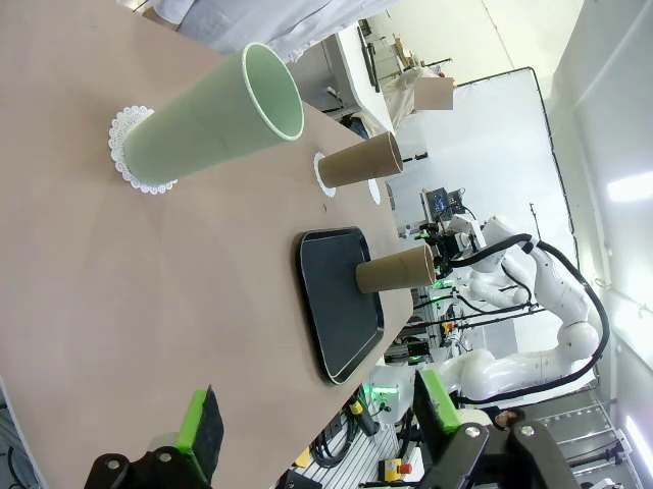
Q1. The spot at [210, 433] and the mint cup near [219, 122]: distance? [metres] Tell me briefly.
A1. Around 0.218 m.

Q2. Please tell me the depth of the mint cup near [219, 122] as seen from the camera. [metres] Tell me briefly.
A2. I'd say 0.256 m.

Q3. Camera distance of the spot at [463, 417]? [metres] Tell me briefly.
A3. About 0.104 m.

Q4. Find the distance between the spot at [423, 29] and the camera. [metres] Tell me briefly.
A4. About 4.219 m from the camera.

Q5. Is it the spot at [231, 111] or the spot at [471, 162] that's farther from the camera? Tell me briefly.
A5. It would be the spot at [471, 162].

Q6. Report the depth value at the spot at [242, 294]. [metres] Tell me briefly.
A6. Around 0.436 m.

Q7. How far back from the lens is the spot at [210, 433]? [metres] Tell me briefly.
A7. 0.106 m.

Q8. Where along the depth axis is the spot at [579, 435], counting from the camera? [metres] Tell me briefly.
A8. About 2.894 m.

